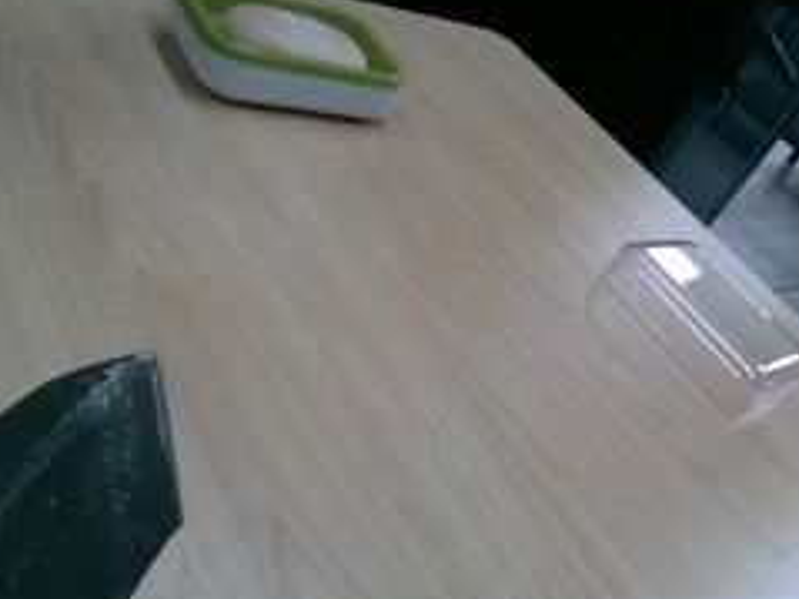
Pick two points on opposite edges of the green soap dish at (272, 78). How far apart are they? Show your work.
True size ~ 13.5 cm
Edges: (173, 27), (402, 76)
Size in pixels = sqrt((402 - 173)**2 + (76 - 27)**2) = 234 px
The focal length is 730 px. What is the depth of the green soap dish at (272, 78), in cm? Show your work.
Distance from the camera = focal length * true size / size in pixels = 730 * 13.5 / 234 = 42.1 cm
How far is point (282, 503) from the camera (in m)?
0.248
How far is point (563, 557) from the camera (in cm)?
28.5
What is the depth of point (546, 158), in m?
0.569
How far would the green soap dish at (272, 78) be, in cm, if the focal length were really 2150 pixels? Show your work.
Distance from the camera = focal length * true size / size in pixels = 2150 * 13.5 / 234 = 124.0 cm
